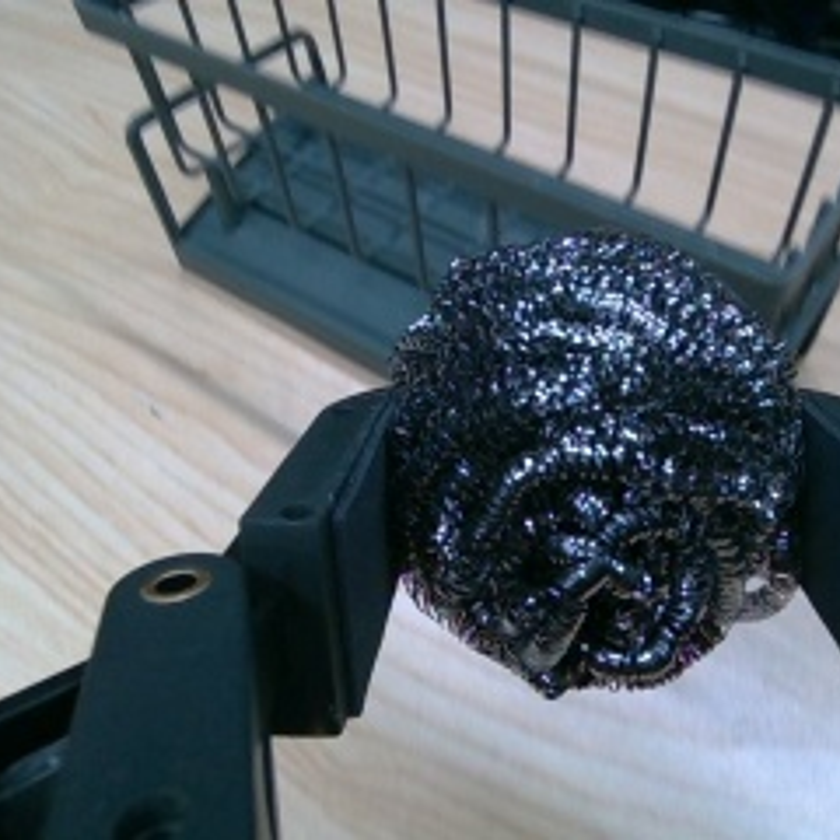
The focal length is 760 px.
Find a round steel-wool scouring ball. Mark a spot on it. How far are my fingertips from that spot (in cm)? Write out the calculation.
Where the fingertips would meet: pixel (594, 463), depth ~ 11.2 cm
Round steel-wool scouring ball: pixel (600, 428), depth ~ 7.4 cm
Forward = object depth - fingertip depth = 7.4 - 11.2 = -3.8 cm
Right of the fingertips ~ -0.2 cm
Down from the fingertips ~ -0.6 cm
Distance = sqrt(forward**2 + right**2 + down**2) = sqrt((-3.8)**2 + (-0.2)**2 + (-0.6)**2) = 3.9 cm
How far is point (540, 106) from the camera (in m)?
0.383
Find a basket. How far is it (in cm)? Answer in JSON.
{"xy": [372, 138], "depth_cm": 19.0}
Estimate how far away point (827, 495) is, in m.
0.086
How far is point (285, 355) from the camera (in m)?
0.277
